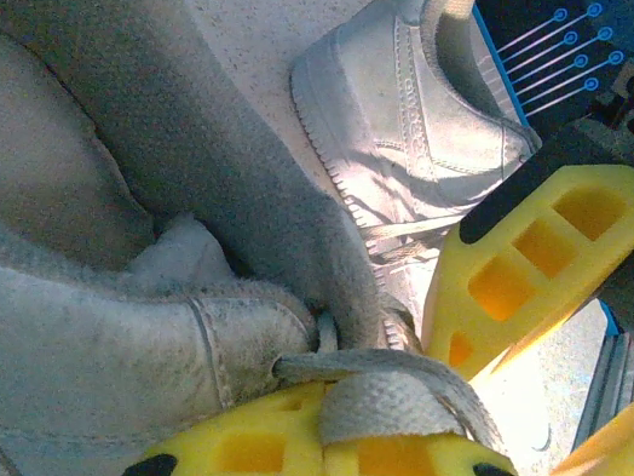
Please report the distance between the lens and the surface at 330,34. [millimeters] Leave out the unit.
271
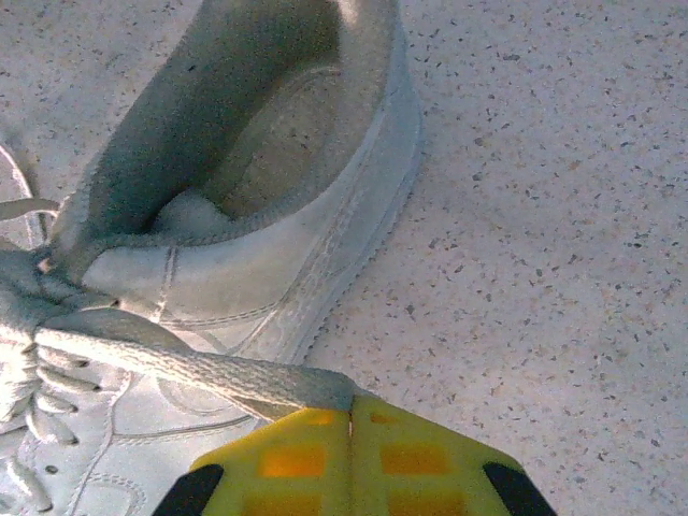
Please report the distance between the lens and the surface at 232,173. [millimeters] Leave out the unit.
186
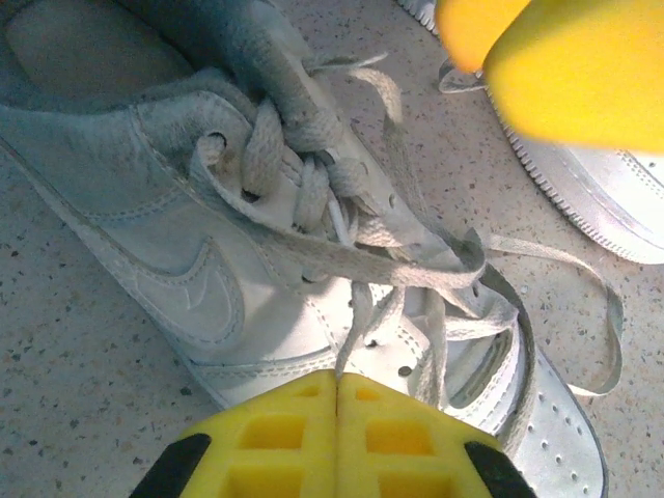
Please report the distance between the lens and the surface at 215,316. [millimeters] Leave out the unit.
108
